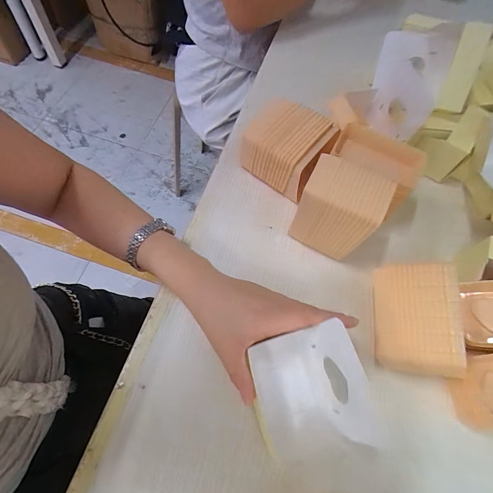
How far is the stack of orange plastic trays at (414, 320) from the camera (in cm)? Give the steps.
Opposite edges: (419, 263), (419, 374)
Physical size: about 11.0 cm
Size in pixels = 374 - 263 = 111 px
Focal length: about 320 px
Depth = focal length * physical size / size in pixels = 320 * 11.0 / 111 = 31.7 cm
